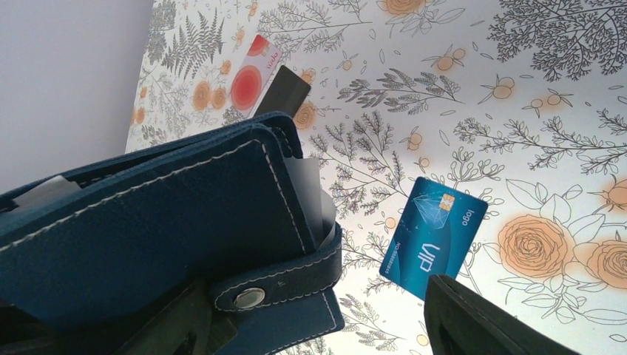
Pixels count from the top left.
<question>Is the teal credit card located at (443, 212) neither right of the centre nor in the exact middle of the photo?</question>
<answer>No.</answer>
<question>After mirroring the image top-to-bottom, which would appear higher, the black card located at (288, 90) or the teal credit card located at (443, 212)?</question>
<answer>The teal credit card.</answer>
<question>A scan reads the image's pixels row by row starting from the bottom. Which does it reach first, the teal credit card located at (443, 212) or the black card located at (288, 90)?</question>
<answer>The teal credit card.</answer>
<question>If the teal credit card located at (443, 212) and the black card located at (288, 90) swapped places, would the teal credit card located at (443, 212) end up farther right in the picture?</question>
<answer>No.</answer>
